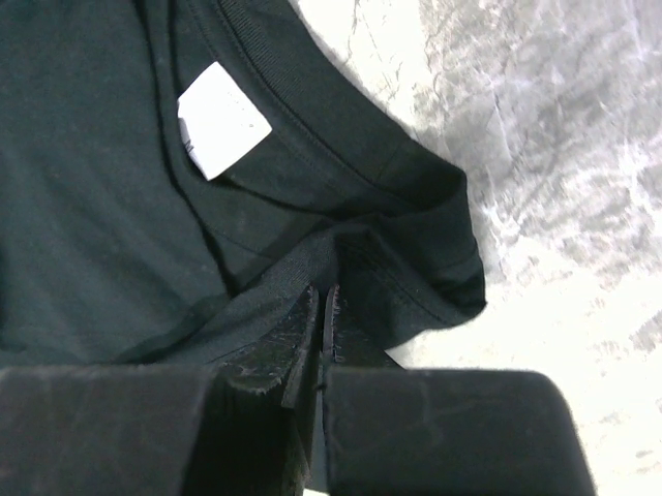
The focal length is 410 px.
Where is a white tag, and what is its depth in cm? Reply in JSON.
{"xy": [220, 120], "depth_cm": 15.2}
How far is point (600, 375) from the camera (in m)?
0.179
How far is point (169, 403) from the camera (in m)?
0.032
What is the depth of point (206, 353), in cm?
20.7
